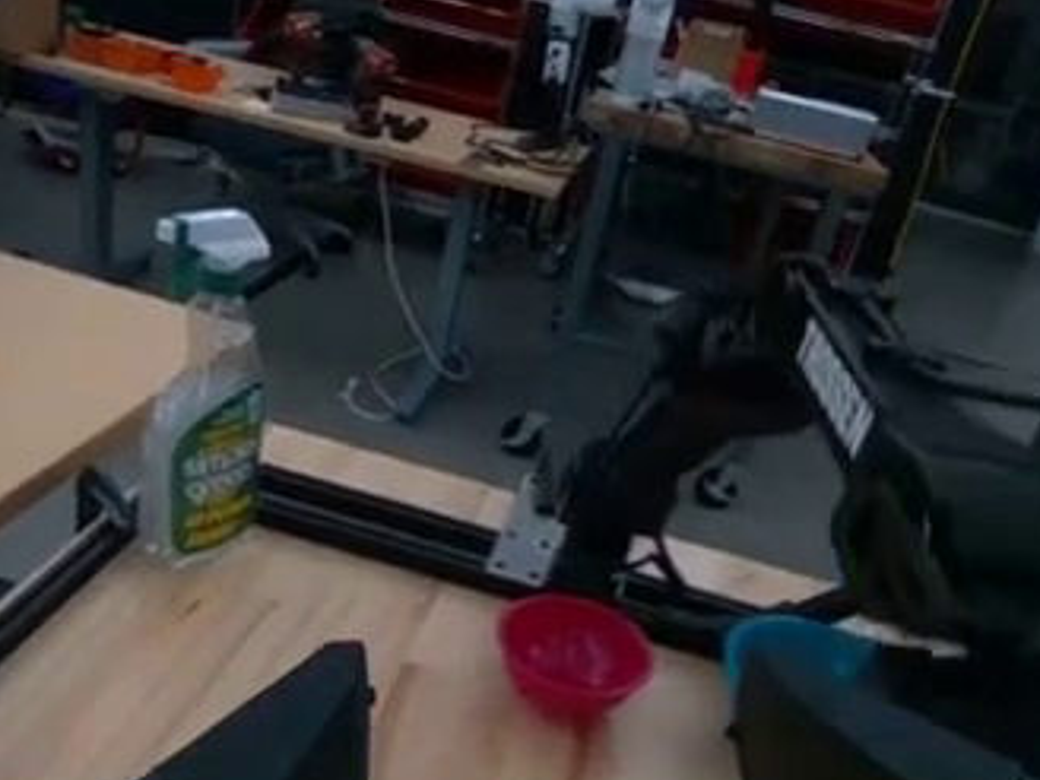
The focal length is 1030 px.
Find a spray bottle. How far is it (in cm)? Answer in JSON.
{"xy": [204, 432], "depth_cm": 77.7}
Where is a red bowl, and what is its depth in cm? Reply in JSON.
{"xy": [578, 651], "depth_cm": 78.2}
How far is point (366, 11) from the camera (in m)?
3.220
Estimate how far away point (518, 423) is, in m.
3.231
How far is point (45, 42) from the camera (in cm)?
284.3
